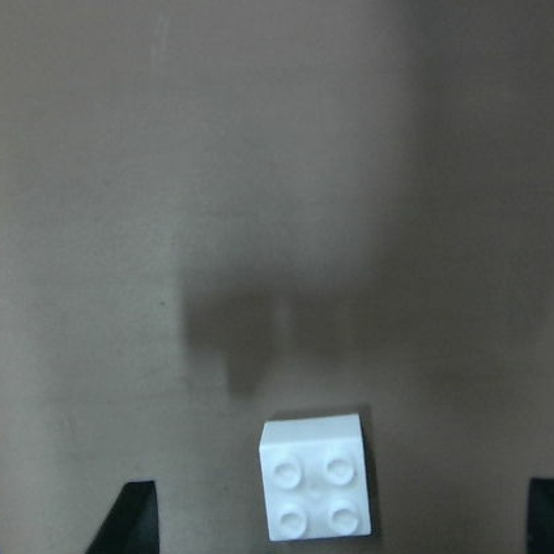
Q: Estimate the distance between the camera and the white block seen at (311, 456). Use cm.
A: 18.3cm
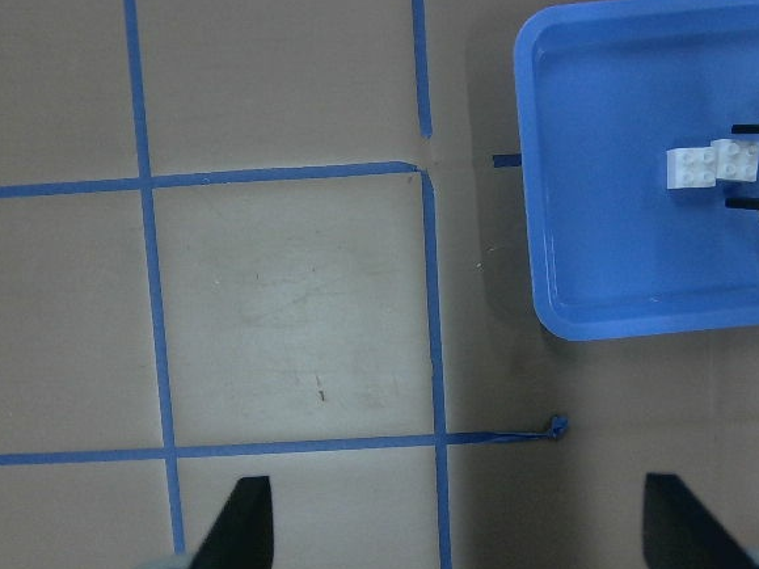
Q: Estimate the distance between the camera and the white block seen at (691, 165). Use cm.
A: 49.2cm
